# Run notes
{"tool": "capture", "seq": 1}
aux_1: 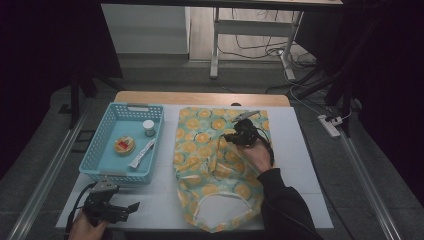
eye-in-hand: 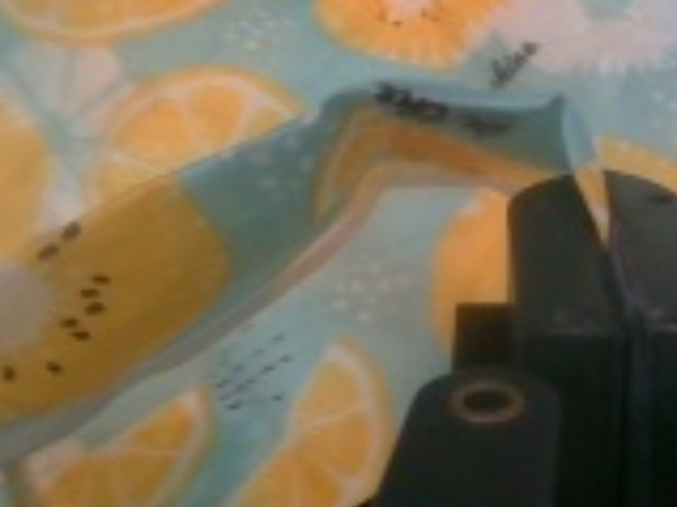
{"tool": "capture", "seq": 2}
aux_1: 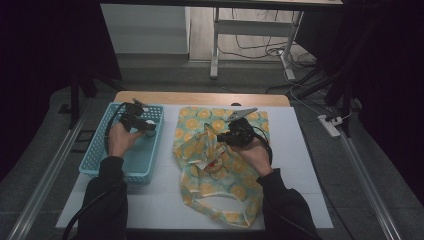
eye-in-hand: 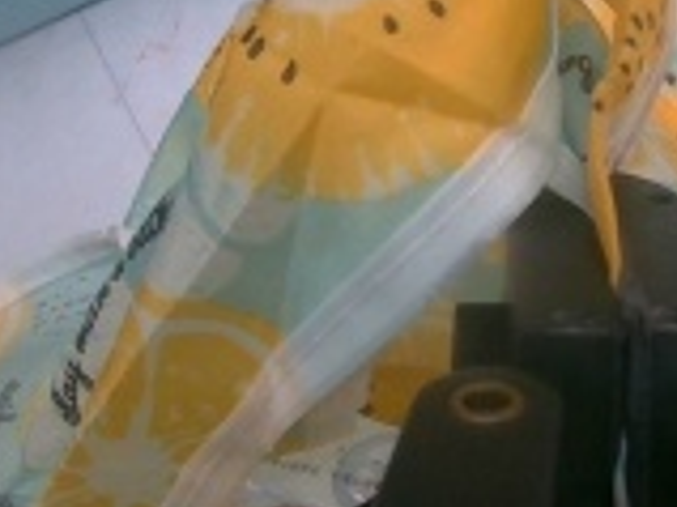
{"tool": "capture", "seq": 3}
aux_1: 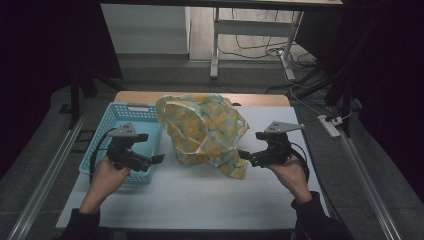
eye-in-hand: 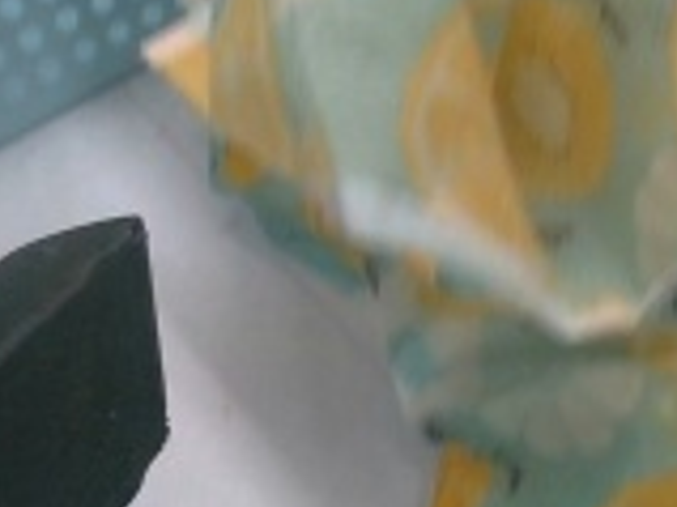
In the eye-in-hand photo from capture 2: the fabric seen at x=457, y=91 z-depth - 8.7 centimetres
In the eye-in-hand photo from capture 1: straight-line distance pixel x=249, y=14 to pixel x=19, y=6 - 5.0 centimetres
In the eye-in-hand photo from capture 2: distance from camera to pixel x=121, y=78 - 28.6 centimetres
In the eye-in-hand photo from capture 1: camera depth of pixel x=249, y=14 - 19.5 centimetres
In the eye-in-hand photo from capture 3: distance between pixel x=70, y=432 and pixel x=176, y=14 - 32.9 centimetres
